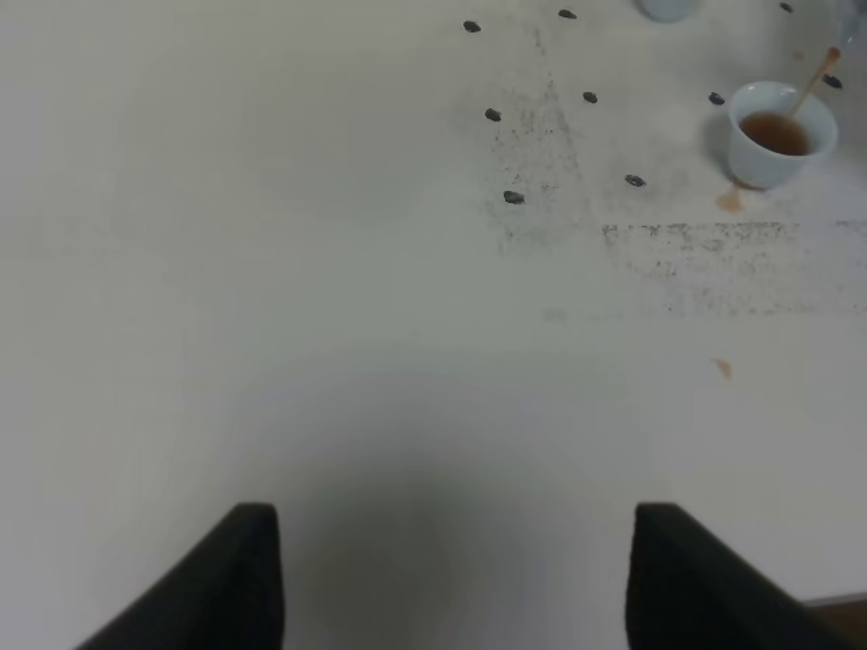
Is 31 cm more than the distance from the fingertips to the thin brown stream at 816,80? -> No.
